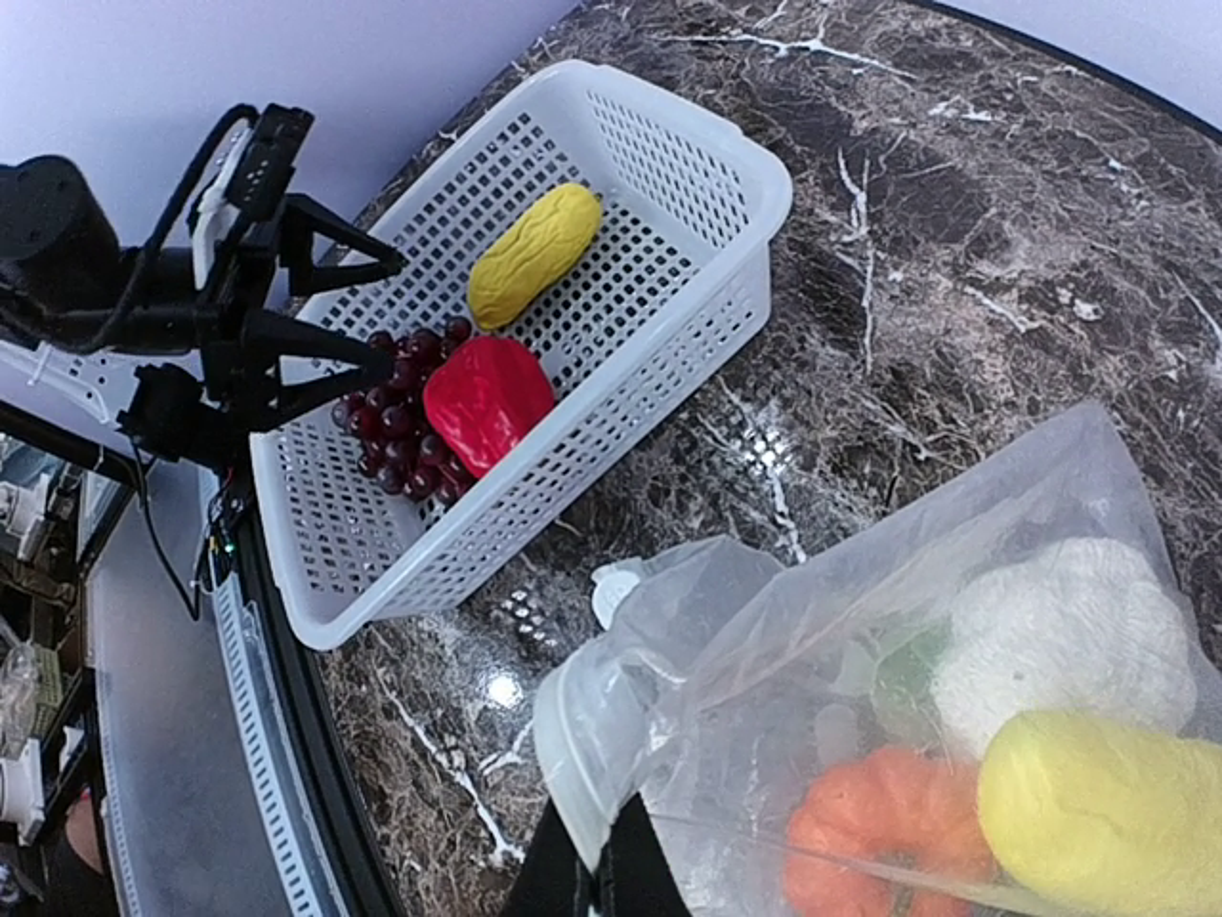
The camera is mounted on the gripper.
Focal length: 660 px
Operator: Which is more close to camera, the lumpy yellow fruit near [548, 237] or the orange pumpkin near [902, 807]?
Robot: The orange pumpkin, by the look of it.
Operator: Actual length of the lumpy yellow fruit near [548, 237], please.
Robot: About 116 millimeters.
